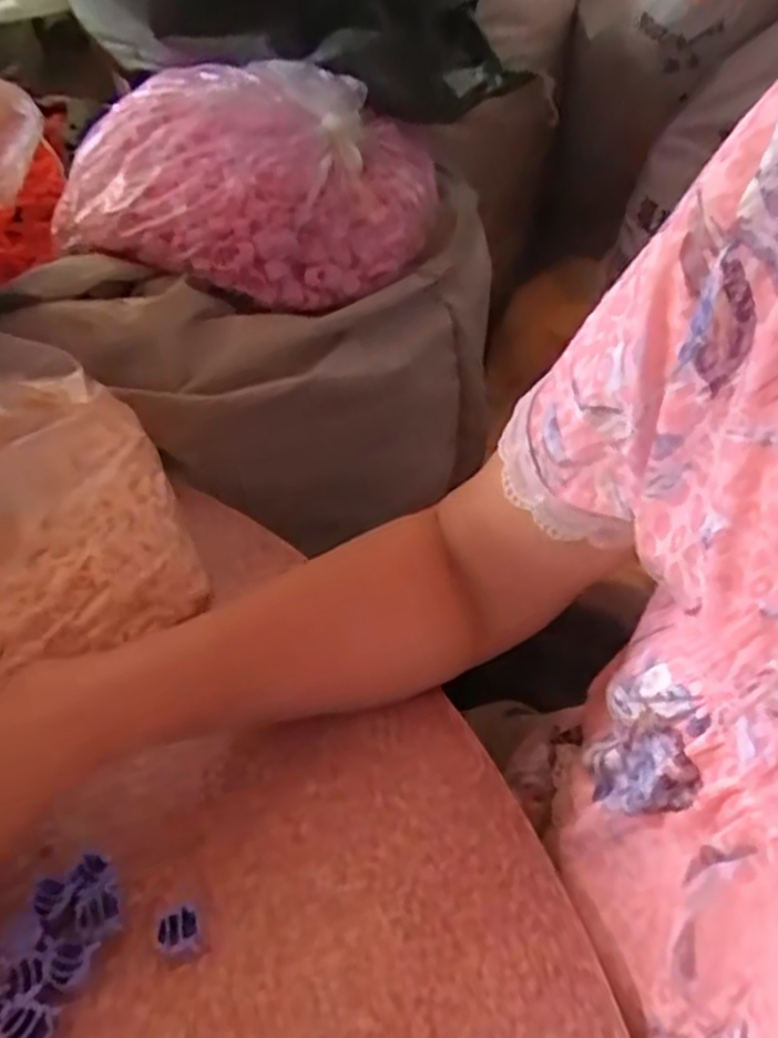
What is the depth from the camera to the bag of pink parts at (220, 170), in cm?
63.5
